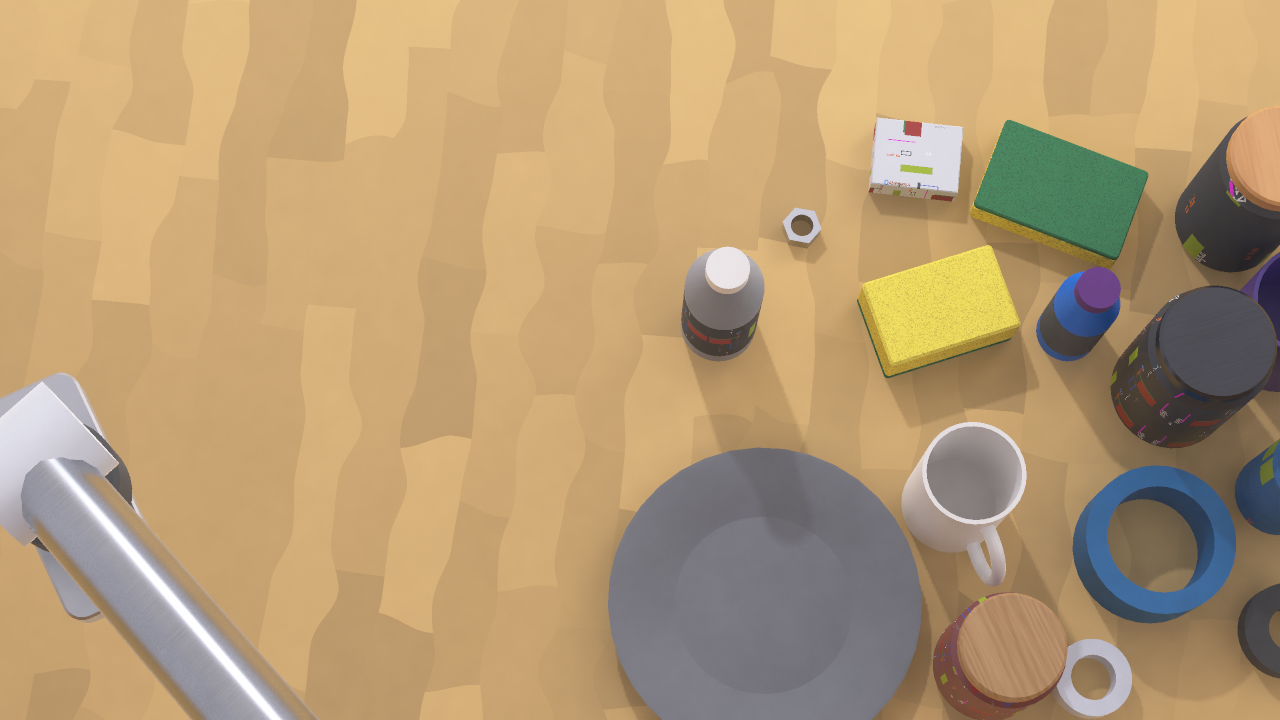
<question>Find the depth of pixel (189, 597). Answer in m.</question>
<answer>It's roughly 1.04 m from the lens.</answer>
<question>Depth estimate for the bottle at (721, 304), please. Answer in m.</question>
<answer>Around 1.55 m.</answer>
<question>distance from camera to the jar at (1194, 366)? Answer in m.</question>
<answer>Looks like 1.51 m.</answer>
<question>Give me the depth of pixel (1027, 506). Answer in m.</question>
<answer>I'd estimate 1.63 m.</answer>
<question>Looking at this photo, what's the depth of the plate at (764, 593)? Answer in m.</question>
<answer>I'd say 1.61 m.</answer>
